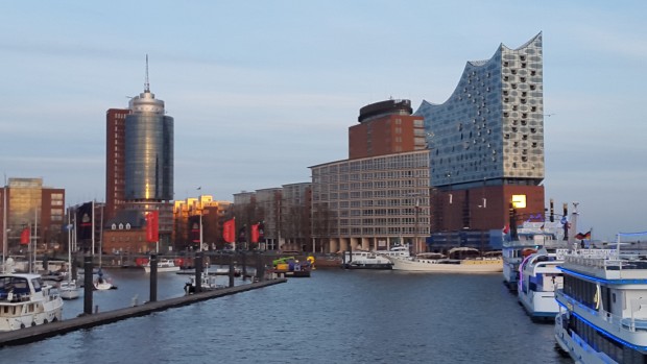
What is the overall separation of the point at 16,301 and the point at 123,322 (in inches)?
515

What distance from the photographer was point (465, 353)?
187 ft

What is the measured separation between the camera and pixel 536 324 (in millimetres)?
73000

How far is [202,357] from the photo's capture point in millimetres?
56031

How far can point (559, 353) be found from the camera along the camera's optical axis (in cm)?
5619

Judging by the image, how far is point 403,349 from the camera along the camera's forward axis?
59.2m

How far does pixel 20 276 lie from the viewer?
6512cm

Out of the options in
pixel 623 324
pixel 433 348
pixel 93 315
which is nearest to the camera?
pixel 623 324

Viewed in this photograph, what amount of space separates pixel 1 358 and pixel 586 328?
36798 mm

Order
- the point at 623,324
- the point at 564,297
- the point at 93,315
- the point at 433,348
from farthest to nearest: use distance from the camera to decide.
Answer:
the point at 93,315 > the point at 433,348 > the point at 564,297 > the point at 623,324

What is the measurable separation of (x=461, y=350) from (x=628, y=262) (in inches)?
938

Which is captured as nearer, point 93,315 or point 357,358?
point 357,358

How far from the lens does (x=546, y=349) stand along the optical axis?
189 ft

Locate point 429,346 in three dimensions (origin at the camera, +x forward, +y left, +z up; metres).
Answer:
(60.41, -7.95, -12.38)

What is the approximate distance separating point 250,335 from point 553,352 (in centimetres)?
2509

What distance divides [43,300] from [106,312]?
1064 cm

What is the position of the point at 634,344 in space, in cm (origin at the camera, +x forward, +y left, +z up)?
(3066, -1187, -620)

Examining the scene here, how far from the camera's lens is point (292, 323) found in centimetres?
7662

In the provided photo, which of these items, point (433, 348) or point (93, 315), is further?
point (93, 315)

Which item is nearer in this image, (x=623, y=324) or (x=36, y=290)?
(x=623, y=324)

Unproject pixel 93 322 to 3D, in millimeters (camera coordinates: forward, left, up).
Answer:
(70312, 20103, -12308)

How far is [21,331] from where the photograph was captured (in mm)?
60812

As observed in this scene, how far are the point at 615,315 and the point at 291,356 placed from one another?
2783 cm
